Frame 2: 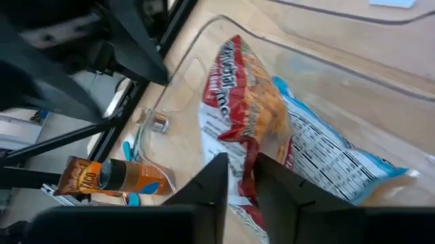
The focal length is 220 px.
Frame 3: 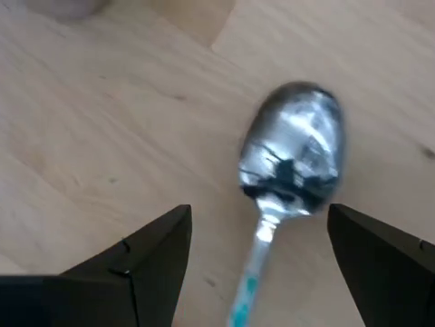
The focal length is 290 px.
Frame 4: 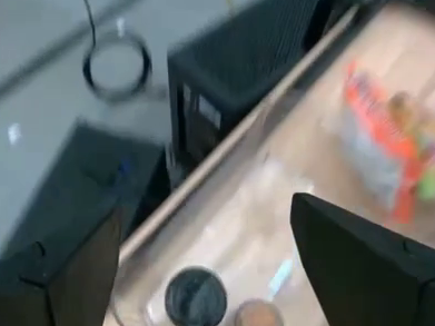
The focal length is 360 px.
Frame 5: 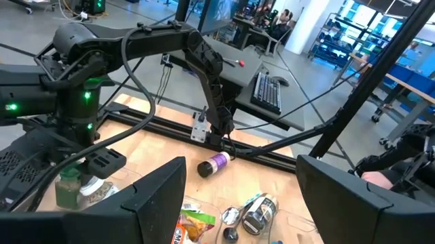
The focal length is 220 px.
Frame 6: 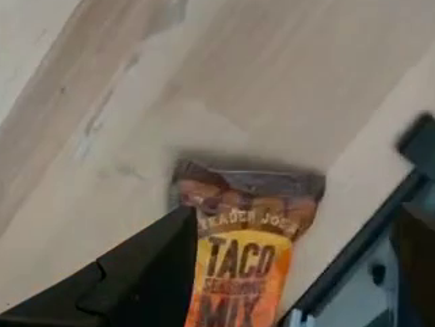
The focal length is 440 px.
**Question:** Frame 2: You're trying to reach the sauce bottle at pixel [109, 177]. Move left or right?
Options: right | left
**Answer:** left

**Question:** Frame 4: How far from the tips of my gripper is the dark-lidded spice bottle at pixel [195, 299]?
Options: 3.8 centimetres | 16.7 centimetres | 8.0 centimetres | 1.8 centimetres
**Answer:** 16.7 centimetres

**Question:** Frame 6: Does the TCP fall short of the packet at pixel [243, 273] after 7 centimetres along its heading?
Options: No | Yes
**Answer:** Yes

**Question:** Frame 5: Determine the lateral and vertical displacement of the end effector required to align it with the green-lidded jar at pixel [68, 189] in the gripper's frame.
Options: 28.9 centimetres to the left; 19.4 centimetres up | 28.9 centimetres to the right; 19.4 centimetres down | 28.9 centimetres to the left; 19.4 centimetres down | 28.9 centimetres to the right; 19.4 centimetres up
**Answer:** 28.9 centimetres to the left; 19.4 centimetres down

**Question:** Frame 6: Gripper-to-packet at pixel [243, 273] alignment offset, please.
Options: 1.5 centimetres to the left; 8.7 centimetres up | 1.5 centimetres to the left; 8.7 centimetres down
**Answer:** 1.5 centimetres to the left; 8.7 centimetres down

